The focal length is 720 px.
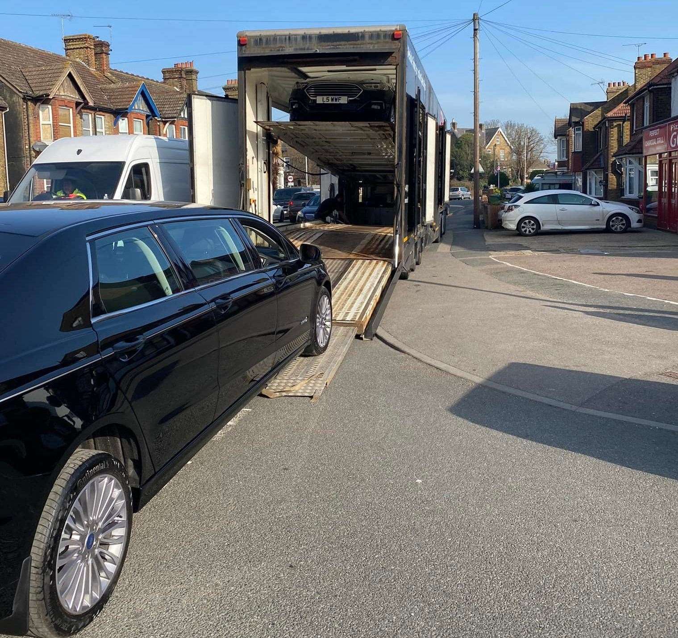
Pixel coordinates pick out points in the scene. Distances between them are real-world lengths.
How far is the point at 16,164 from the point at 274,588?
33924mm

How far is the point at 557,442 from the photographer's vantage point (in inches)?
209

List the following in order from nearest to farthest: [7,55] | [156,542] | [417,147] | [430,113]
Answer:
[156,542], [417,147], [430,113], [7,55]

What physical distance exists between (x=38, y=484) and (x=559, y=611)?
224cm

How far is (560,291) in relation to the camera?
1218 cm

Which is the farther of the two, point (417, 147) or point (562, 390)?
point (417, 147)

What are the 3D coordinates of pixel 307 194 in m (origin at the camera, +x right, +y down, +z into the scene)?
(-1.54, -6.09, 35.31)

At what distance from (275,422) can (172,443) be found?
1918 mm

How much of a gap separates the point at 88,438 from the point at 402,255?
8086 millimetres

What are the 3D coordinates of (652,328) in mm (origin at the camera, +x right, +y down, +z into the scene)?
(3891, 122, 8984)

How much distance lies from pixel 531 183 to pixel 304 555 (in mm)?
54544

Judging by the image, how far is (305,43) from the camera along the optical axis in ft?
31.6

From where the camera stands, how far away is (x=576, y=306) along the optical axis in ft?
34.9

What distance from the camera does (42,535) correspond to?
2.75 m

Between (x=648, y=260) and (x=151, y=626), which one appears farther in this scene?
(x=648, y=260)

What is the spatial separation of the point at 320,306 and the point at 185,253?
2.98m

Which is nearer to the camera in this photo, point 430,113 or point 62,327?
point 62,327

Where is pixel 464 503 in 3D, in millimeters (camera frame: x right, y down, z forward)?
(741, 1089, 4281)

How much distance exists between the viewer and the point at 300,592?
3.34 m

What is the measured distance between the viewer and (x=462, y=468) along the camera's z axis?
4809 millimetres

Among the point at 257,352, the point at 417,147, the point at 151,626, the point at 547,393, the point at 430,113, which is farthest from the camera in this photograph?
the point at 430,113

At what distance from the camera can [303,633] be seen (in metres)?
3.04

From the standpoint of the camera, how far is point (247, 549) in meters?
3.74
